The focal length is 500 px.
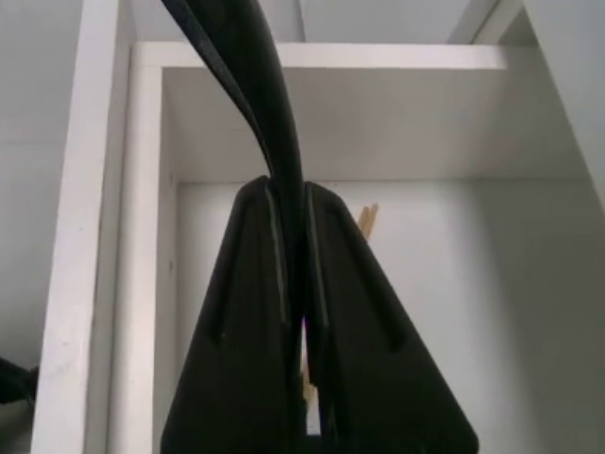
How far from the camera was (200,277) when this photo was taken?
36.9cm

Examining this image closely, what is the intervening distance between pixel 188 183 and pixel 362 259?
312 millimetres

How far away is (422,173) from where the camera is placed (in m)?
0.405

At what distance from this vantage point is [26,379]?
0.522 metres

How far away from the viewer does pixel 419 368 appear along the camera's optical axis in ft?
0.256

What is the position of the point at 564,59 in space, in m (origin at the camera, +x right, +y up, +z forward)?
(0.121, 0.078, 0.243)

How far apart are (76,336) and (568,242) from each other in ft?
1.258

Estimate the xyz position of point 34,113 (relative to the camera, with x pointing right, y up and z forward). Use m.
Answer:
(-0.465, 0.199, 0.824)

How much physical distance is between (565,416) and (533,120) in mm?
204

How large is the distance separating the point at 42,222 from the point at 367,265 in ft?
2.541

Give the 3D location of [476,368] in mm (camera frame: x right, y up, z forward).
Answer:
(121, -99, 372)

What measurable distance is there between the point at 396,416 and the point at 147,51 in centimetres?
25.4

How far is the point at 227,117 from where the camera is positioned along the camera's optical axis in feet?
1.035

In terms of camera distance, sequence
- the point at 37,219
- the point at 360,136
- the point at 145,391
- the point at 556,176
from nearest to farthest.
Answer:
the point at 145,391 → the point at 360,136 → the point at 556,176 → the point at 37,219

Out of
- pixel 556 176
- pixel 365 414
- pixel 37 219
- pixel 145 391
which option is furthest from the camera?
pixel 37 219

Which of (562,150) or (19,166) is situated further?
(19,166)

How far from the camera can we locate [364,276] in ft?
0.304

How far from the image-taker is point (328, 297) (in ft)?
0.290

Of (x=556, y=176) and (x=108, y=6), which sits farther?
(x=556, y=176)

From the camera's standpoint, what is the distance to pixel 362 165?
1.266 feet

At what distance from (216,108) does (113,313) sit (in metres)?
0.150

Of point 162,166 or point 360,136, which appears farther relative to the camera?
point 360,136

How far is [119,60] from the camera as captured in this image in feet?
0.778
